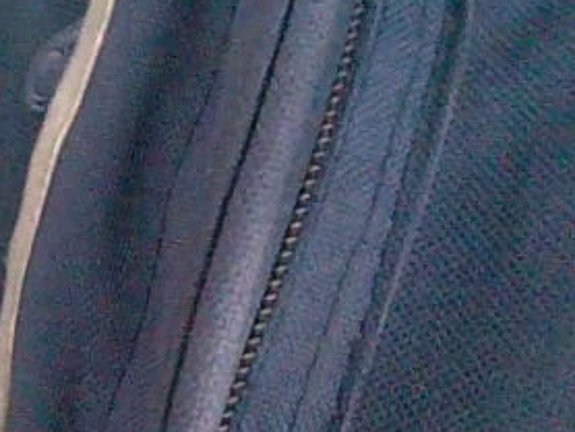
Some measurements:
In terms of depth, which comes first from the camera: point (485, 342) or point (286, 153)?
=> point (286, 153)
how about point (447, 387), is it farther than 50 mm from the camera
=> yes
What's the depth to point (470, 354)? A rough figure will do.
=> 108 mm
What distance separates point (286, 153) from point (129, 118)? A rough figure will do.
=> 36 mm
